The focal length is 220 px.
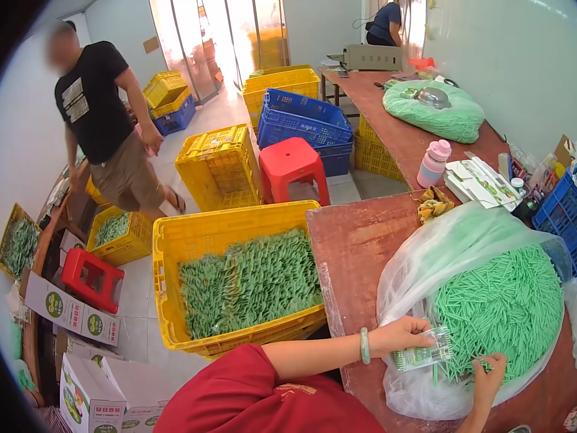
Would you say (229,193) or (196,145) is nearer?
(196,145)

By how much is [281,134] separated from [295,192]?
462 mm

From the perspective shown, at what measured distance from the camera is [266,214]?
2.571 feet

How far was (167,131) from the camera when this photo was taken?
242.3 cm

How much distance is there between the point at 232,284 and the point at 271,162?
67.6 cm

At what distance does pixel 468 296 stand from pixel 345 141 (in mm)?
1187

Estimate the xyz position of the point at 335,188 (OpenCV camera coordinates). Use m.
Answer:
(0.344, -0.207, 1.609)

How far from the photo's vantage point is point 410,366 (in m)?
0.279

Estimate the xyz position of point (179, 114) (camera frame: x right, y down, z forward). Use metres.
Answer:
(-1.376, -1.238, 2.279)

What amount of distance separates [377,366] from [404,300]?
0.157 meters

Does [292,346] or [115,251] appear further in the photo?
[115,251]

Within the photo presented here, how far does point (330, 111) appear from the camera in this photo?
5.019ft

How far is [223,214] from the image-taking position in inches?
27.46

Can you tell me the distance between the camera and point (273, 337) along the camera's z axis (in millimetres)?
643

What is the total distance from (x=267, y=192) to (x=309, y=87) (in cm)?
85.1

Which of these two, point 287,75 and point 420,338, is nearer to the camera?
point 420,338

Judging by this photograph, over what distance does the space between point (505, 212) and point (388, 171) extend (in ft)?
3.672

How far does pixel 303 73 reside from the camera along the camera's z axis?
164.3 centimetres

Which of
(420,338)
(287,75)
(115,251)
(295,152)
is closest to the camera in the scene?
(420,338)

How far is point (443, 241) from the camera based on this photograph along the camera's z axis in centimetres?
40.4

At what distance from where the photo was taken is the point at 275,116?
3.843 ft

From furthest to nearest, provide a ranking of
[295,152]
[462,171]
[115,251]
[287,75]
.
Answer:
[287,75]
[115,251]
[295,152]
[462,171]

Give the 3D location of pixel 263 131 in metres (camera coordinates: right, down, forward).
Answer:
(-0.159, -0.513, 1.273)
